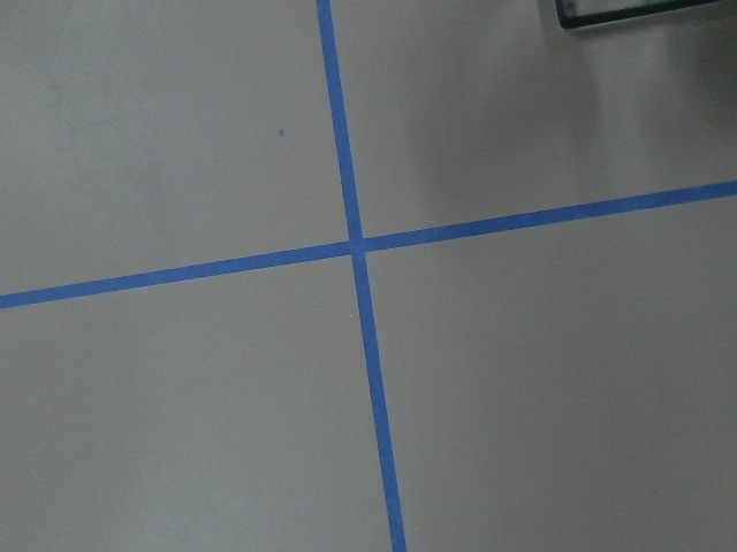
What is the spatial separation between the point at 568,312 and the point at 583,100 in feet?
0.486

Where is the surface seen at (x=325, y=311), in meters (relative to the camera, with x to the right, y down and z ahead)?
(-0.031, 0.024, 0.388)

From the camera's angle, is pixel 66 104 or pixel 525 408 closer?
pixel 525 408

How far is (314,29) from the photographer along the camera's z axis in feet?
1.292

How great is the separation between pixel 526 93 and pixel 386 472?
0.287 meters

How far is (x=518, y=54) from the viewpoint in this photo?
37.8 centimetres

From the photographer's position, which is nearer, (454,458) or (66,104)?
(454,458)

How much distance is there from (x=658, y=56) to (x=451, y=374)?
262 millimetres

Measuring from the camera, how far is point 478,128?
0.380m

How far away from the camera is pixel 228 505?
0.393 m

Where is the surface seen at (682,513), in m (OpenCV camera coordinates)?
(0.212, 0.160, 0.360)

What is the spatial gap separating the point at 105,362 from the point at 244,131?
0.671 feet

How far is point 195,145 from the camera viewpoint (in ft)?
1.319

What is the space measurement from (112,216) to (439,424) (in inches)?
11.41

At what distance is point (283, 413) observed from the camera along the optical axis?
390mm

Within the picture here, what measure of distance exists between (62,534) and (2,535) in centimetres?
5.1

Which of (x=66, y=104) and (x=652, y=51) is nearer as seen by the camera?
(x=652, y=51)

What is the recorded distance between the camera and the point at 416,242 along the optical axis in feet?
1.256

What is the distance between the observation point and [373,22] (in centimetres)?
38.9

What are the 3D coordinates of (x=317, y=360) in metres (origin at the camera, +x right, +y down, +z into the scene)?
(-0.037, 0.060, 0.388)

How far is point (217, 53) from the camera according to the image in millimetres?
402
